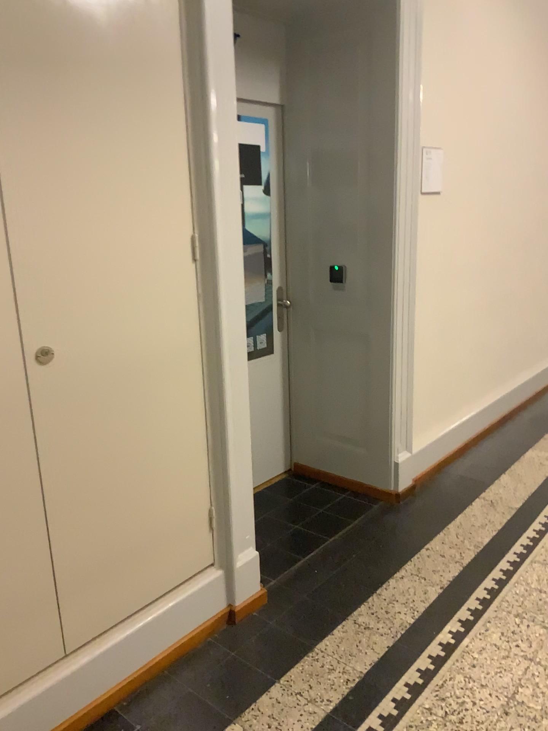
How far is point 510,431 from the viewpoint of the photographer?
3996mm

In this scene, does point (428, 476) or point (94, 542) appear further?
point (428, 476)

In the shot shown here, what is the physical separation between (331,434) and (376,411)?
337mm

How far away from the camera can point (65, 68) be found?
4.97 ft

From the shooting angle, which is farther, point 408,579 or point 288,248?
point 288,248

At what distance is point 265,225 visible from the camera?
10.5ft

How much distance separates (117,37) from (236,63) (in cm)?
123

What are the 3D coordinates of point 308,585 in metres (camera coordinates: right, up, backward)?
(0.14, -0.92, -2.44)

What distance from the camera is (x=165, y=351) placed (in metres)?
1.91

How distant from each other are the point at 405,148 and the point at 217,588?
6.71 feet

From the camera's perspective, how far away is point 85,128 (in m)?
1.58

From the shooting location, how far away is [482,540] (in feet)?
8.94

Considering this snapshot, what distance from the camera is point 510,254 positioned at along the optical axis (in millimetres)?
4008

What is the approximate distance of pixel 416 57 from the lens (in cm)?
274

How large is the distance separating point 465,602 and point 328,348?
1.40m

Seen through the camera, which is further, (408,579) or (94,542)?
(408,579)

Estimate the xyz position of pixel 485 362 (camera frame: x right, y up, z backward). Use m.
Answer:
(1.38, -0.03, -3.95)

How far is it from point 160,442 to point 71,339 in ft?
1.55

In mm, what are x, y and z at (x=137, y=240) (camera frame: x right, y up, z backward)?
(-394, 341, -1760)

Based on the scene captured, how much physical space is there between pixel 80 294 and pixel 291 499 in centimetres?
190

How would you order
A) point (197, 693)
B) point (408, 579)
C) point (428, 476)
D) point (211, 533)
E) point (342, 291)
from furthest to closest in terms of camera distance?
point (428, 476) > point (342, 291) > point (408, 579) > point (211, 533) > point (197, 693)

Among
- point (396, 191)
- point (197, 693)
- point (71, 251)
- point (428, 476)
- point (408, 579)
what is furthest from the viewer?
point (428, 476)

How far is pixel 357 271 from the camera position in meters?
2.99
